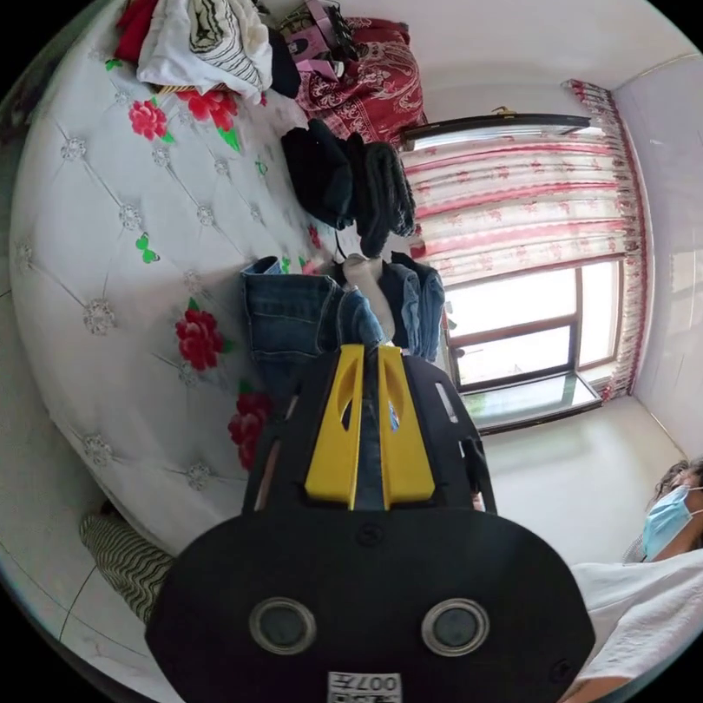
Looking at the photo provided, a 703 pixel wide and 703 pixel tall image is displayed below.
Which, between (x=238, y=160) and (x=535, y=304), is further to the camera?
(x=535, y=304)

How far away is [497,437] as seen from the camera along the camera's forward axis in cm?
210.2

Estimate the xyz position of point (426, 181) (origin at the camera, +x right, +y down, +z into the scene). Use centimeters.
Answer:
(52.7, -124.5, 147.1)

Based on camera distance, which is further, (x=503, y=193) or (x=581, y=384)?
(x=581, y=384)

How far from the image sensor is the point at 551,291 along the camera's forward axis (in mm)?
1797

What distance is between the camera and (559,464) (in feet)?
4.994

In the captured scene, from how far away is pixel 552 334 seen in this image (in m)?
2.018

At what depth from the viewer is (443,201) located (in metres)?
1.510

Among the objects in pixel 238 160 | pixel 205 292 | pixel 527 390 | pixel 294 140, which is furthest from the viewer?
pixel 527 390

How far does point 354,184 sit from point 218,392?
0.581 m

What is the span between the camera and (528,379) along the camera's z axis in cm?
225.6

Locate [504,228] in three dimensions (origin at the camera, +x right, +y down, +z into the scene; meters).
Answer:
(1.153, -0.940, 1.481)

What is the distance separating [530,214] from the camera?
1.384 meters

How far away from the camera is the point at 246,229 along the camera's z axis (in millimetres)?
382

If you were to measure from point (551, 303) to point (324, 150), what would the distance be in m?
2.442

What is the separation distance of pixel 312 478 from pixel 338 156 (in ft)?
2.235

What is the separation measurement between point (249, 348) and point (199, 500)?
221 mm

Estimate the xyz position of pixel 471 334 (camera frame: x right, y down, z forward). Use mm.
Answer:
(1183, -165, 2217)

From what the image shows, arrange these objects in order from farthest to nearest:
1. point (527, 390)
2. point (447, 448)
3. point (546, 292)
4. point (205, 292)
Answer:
1. point (527, 390)
2. point (546, 292)
3. point (205, 292)
4. point (447, 448)

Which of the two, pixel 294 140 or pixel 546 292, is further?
pixel 546 292

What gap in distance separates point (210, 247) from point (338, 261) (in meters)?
0.594

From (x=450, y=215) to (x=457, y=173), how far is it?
341 mm

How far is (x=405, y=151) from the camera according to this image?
1374 mm
